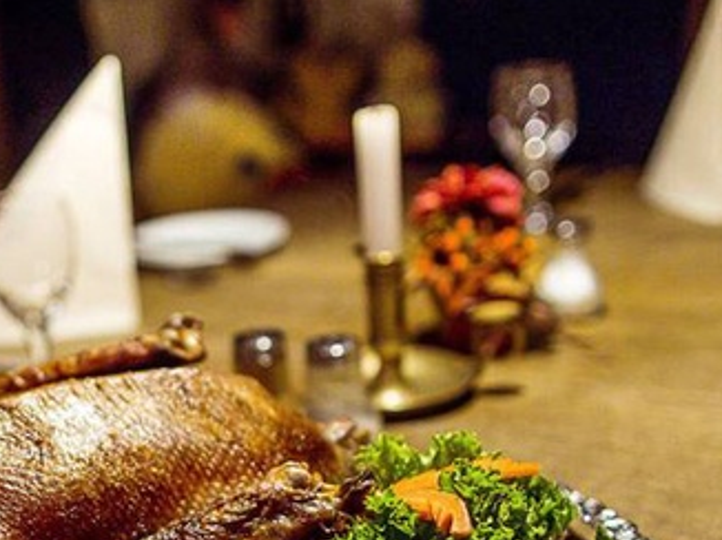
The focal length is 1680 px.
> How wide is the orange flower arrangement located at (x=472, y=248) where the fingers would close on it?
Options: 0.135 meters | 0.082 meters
0.082 meters
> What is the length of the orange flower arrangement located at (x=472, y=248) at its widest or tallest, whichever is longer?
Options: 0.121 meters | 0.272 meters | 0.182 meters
0.121 meters
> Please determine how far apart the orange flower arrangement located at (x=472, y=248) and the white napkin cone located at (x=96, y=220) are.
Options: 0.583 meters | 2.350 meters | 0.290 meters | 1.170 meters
0.290 meters
